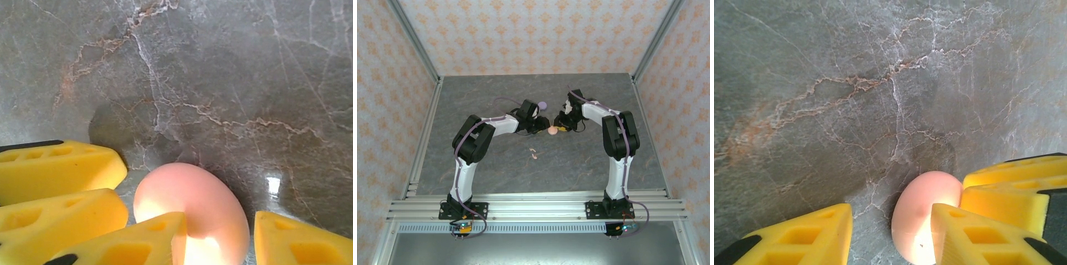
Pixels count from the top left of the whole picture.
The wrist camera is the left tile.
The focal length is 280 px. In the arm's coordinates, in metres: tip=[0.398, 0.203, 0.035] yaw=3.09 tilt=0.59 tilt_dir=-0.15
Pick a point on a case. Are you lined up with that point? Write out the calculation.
Case: at (202, 213)
Where the gripper would land: (221, 223)
Error right in the image ~ -0.006 m
Error up in the image ~ 0.002 m
Image right, in the arm's axes = (cos(yaw), sin(yaw)) = (cos(3.09), sin(3.09)) = (-0.999, 0.052)
Image up, in the arm's axes = (-sin(yaw), cos(yaw)) = (-0.052, -0.999)
Move = error right * image right + error up * image up = -0.006 * (-0.999, 0.052) + 0.002 * (-0.052, -0.999) = (0.006, -0.002) m
Goal = tip + move = (0.398, 0.203) + (0.006, -0.002) = (0.404, 0.201) m
Length of the move = sqrt(0.006**2 + (-0.002)**2) = 0.006 m
Lined up (within 0.02 m)? 0.006 < 0.02, so yes
